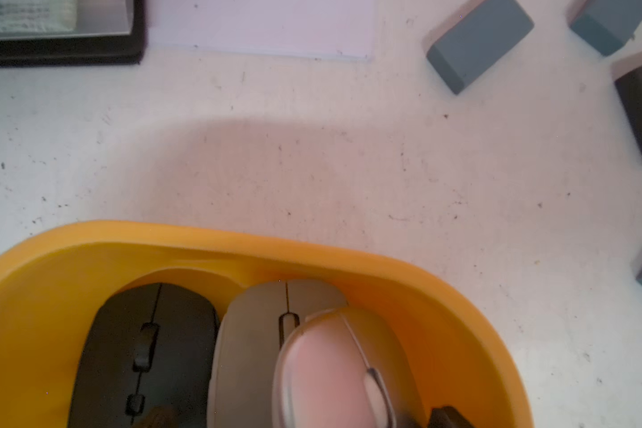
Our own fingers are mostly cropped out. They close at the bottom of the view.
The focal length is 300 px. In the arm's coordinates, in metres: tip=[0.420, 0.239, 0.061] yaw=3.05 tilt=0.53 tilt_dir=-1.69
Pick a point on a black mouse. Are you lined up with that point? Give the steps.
Black mouse: at (147, 357)
Where the gripper would land: (307, 370)
Offset right in the image ≈ -0.061 m
Offset up in the image ≈ 0.016 m
Image right, in the arm's axes = (cos(yaw), sin(yaw)) = (cos(3.05), sin(3.05)) = (-0.996, 0.091)
Image up, in the arm's axes = (-sin(yaw), cos(yaw)) = (-0.091, -0.996)
Move = offset right × image right + offset up × image up = -0.061 × (-0.996, 0.091) + 0.016 × (-0.091, -0.996) = (0.059, -0.021) m
New position = tip + move = (0.420, 0.239) + (0.059, -0.021) = (0.479, 0.218) m
Distance to move = √(0.059² + (-0.021)²) = 0.063 m
Lined up (within 0.02 m)? 0.063 ≥ 0.02, so no
